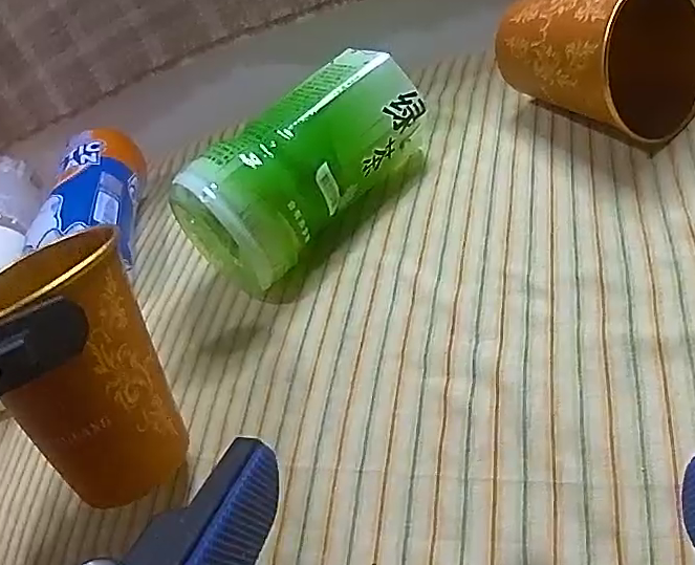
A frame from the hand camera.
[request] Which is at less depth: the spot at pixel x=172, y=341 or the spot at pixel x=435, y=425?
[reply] spot at pixel x=435, y=425
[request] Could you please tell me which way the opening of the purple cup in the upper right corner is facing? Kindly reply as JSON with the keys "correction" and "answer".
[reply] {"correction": "The cup in the upper right corner is orange-gold, not purple.", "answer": "It is lying on its side with its opening facing towards the right."}
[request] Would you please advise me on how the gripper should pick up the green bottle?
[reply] Please grip it gently across its narrow width, around the middle of the body, as it may roll or flex if squeezed too hard.
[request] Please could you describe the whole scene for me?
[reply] Several drink containers and cups are arranged on a striped cloth, with parts of a dark gripper visible at the edges. A green bottle with Chinese characters lies on its side near the top centre, between two cups with ornate floral patterns. At the left there is also a blue container with an orange top, next to a whitish item that is partly out of view.
